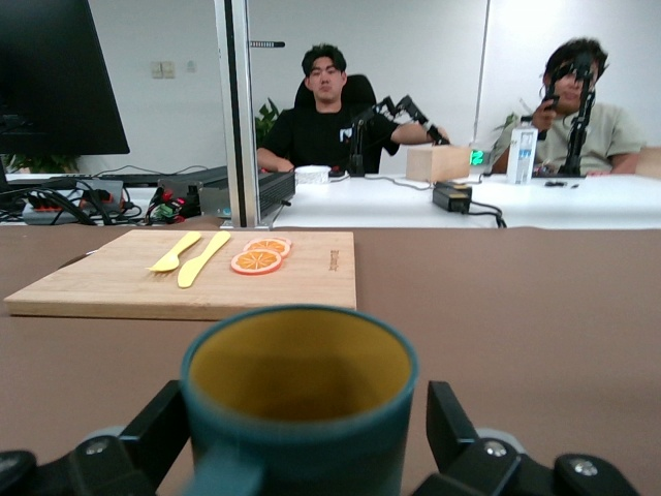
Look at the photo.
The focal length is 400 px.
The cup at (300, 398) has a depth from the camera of 6.8 inches.
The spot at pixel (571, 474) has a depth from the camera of 3.7 inches.
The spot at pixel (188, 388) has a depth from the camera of 4.9 inches.
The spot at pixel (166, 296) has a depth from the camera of 14.8 inches.
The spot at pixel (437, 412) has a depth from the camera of 5.3 inches.
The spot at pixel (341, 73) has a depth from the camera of 65.7 inches.
